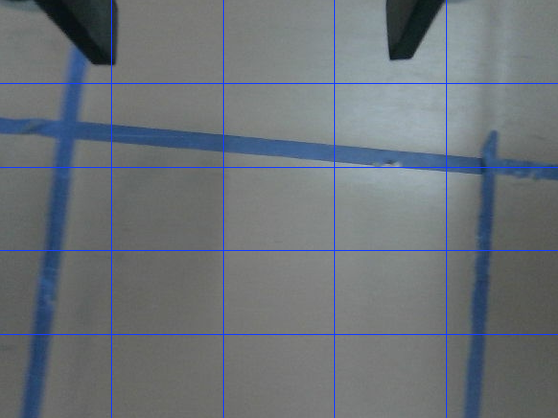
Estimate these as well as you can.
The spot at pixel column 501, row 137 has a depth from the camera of 27.0 cm.
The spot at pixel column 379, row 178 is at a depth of 26.3 cm.
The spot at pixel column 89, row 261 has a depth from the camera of 24.7 cm.
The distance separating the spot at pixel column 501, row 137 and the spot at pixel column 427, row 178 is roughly 5.5 cm.
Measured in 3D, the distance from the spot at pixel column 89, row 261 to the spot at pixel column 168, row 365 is 7.2 cm.
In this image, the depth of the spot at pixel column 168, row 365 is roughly 24.6 cm.
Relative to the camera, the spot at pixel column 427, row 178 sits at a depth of 26.5 cm.
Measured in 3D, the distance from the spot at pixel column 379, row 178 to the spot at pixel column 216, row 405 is 15.8 cm.
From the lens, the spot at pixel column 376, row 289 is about 25.7 cm away.
